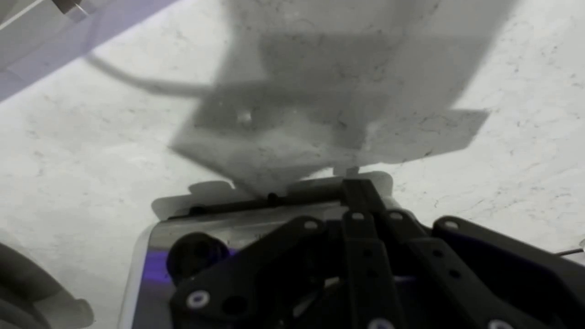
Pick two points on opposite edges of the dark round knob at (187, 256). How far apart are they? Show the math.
Actual size: about 2.7 cm
Opposite edges: (167, 268), (218, 239)
Size in pixels = sqrt((218 - 167)^2 + (268 - 239)^2) = 59 px
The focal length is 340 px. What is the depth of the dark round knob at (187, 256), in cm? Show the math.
Distance = focal length * actual size / size in pixels = 340 * 2.7 / 59 = 15.6 cm
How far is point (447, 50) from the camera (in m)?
0.135
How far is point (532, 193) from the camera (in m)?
0.243
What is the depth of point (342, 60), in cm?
13.5
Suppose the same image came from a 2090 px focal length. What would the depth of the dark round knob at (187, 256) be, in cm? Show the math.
Distance = focal length * actual size / size in pixels = 2090 * 2.7 / 59 = 95.6 cm
